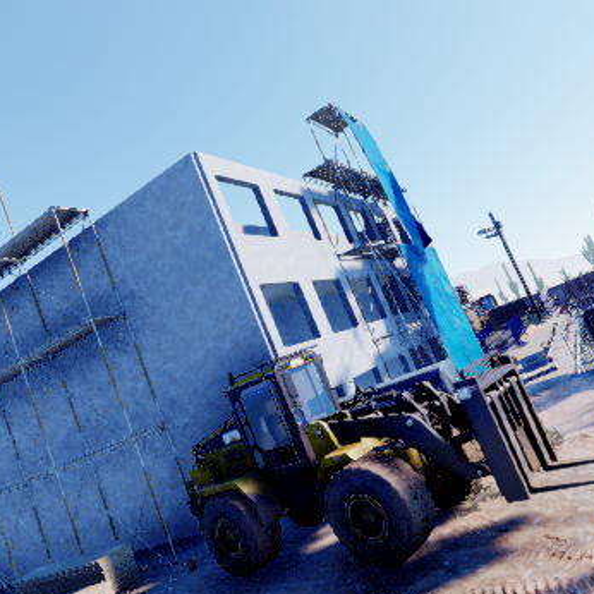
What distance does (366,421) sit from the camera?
10935 mm

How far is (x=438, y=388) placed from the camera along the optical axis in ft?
49.5

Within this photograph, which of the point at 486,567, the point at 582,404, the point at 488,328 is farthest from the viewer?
the point at 488,328

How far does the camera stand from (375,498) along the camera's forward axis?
9.91m

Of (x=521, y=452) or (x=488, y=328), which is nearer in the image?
(x=521, y=452)

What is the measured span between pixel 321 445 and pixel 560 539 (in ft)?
14.8

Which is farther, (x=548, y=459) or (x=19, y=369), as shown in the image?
(x=19, y=369)

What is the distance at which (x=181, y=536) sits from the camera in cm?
1868

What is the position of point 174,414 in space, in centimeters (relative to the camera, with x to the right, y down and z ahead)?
(-427, 406, 1854)

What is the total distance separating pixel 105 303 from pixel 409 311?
56.3 feet

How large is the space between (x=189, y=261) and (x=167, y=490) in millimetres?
8029

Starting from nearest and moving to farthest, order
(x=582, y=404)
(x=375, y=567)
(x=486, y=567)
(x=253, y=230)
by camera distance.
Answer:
(x=486, y=567) < (x=375, y=567) < (x=582, y=404) < (x=253, y=230)

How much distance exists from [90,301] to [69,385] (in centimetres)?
355

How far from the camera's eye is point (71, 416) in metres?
20.8

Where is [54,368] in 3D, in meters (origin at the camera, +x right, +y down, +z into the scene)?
(-9.68, 2.85, 21.09)

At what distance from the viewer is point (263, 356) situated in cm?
1687

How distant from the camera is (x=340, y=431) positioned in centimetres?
1135

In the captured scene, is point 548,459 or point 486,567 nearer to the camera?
point 486,567

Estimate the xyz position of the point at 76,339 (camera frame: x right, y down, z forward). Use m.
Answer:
(-7.97, 1.53, 19.18)

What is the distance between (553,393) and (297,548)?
1128cm

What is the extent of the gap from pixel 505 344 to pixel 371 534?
1349 inches

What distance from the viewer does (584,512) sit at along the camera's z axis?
9543 millimetres

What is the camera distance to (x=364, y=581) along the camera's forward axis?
9.97 m
